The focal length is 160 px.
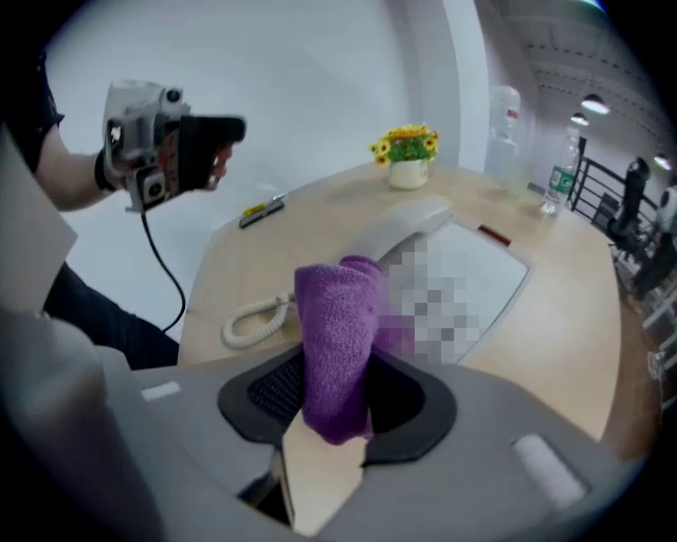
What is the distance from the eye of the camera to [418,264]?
15.3cm

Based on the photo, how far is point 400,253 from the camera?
0.169 metres

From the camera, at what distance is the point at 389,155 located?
0.348 metres

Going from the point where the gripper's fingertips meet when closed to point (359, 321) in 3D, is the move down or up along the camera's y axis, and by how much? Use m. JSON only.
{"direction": "up", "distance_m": 0.023}

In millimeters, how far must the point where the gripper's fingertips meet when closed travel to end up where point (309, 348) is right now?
28

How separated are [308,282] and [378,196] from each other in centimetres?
39.5

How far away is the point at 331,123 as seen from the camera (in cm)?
57.5

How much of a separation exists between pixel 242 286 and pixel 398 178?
1.533 feet

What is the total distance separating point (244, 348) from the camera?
0.181 metres

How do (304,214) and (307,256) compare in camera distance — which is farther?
(304,214)

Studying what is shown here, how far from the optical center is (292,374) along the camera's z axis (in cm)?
7.4

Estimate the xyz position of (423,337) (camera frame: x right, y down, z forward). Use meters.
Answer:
(0.068, 0.056, 0.115)

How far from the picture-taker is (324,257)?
0.279 metres

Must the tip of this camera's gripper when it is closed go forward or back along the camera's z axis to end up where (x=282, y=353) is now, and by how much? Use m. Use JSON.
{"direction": "back", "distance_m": 0.027}

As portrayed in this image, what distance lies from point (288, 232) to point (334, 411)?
14.74 inches

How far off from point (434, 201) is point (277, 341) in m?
0.253

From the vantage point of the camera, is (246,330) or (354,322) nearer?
(354,322)

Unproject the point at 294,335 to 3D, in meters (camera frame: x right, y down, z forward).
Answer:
(-0.055, 0.082, 0.184)

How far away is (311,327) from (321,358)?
0.058ft

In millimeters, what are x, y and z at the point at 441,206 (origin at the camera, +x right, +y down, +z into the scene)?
(115, -69, 157)

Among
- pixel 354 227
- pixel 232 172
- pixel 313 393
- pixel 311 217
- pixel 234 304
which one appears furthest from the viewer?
pixel 232 172

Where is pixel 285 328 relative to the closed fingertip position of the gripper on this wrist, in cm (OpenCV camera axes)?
(-6.3, 2.5, 8.6)

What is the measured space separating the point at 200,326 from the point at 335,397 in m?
0.297

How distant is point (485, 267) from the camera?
119mm

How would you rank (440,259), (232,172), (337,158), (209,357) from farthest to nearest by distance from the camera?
(337,158) > (232,172) > (209,357) > (440,259)

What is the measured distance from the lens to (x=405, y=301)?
13.9 centimetres

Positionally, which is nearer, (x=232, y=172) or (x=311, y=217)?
(x=311, y=217)
